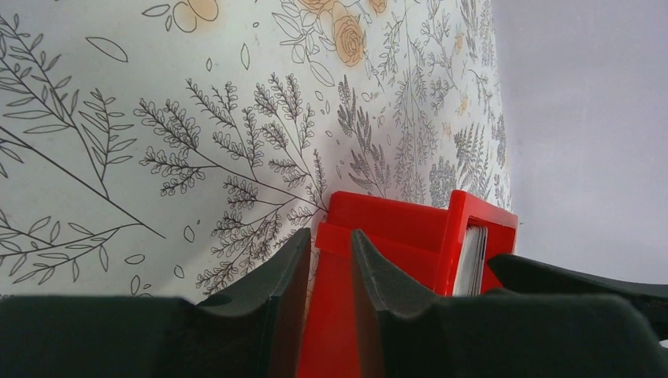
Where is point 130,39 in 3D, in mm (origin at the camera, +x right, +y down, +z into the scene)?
(-66, -49, 108)

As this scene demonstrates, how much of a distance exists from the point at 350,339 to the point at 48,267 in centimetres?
12.4

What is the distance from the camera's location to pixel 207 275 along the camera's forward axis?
0.467 ft

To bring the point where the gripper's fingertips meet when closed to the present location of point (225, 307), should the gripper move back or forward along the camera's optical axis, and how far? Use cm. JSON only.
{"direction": "back", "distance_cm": 8.3}

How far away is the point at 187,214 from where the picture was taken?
13.2cm

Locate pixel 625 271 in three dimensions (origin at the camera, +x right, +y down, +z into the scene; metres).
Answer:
(0.485, 0.132, 0.561)

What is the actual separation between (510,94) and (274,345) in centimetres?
46.7

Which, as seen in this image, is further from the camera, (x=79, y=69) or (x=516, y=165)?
(x=516, y=165)

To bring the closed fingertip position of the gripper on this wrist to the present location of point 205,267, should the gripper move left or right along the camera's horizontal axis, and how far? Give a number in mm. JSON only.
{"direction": "left", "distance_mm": 52}

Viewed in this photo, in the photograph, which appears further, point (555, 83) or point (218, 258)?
point (555, 83)

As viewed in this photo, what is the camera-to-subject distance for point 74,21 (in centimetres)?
9.7

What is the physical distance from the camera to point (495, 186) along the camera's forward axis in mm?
458

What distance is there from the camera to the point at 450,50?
0.290 m

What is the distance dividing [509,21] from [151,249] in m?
0.424

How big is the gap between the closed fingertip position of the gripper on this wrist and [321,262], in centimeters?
4.4

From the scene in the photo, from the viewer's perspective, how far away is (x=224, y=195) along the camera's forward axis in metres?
0.143

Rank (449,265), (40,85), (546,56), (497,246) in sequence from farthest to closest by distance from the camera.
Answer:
(546,56)
(497,246)
(449,265)
(40,85)

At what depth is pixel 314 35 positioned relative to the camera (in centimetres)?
16.9

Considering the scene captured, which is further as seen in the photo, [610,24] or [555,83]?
[555,83]

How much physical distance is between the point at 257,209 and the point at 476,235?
4.59 inches

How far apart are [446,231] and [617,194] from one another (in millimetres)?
477

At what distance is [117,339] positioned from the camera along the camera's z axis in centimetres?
3.1

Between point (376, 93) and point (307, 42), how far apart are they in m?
0.066

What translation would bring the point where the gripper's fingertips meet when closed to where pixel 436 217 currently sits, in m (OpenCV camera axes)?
(0.047, -0.008, 0.001)

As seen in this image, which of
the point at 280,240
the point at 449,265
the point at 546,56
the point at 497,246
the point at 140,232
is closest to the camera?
the point at 140,232

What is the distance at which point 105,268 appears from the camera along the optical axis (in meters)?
0.112

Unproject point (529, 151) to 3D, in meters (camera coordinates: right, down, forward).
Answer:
(0.285, -0.060, 0.493)
